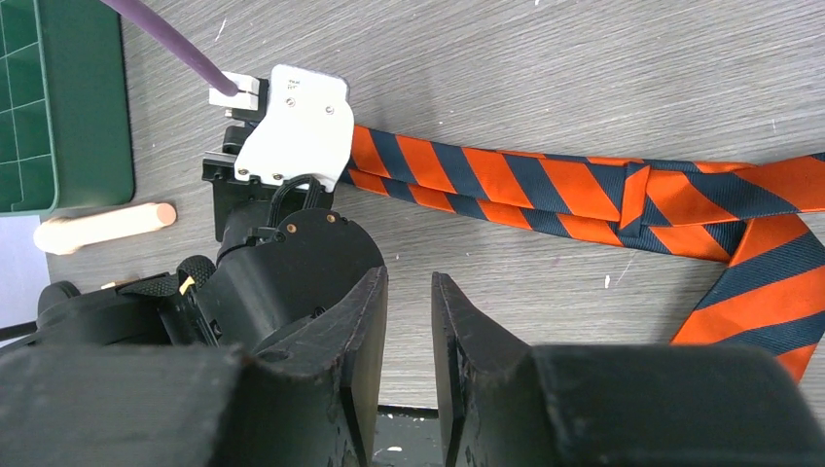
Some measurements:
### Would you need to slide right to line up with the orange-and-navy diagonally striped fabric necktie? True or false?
true

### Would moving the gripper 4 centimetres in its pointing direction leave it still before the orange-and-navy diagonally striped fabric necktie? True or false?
true

